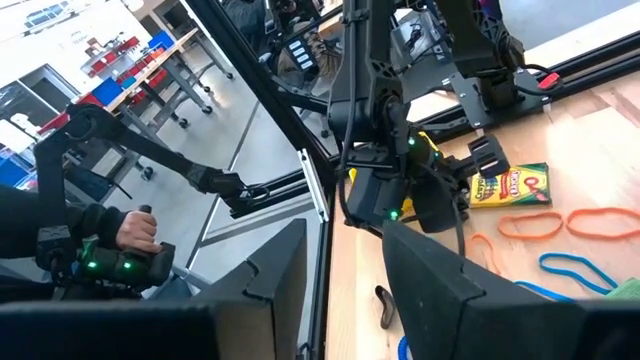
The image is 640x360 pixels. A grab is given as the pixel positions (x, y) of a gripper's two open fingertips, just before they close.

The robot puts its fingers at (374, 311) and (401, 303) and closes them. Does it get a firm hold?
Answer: Yes

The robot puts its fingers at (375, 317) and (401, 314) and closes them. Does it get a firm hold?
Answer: Yes

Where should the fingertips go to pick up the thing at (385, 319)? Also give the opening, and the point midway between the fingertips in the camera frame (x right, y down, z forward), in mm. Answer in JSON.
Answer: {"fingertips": [[375, 309], [399, 305]], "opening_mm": 35, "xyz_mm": [93, 176, 441]}

